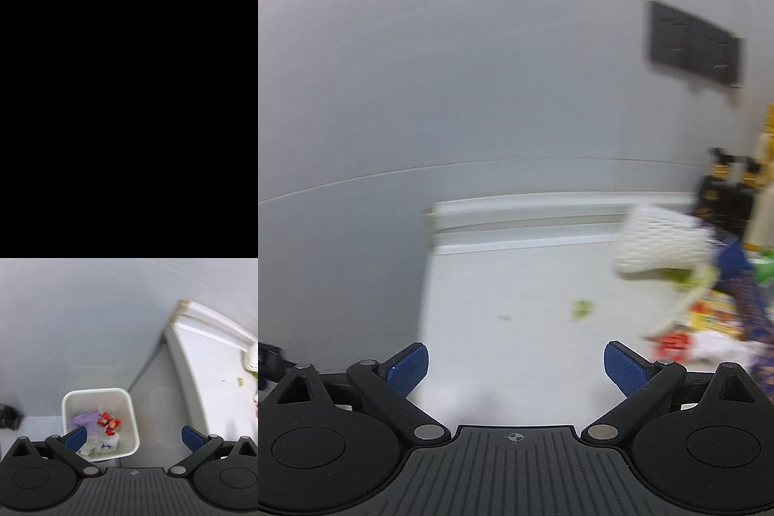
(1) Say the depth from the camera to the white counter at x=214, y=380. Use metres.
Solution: Roughly 0.227 meters.
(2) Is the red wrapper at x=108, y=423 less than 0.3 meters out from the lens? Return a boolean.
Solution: False
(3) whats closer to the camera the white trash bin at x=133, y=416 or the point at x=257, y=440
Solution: The point at x=257, y=440.
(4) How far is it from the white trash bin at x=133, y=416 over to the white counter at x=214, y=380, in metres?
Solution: Roughly 0.255 meters.
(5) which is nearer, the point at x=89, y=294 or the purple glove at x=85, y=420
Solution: The point at x=89, y=294.
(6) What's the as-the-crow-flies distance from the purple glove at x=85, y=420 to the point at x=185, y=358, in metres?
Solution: Roughly 0.412 meters.
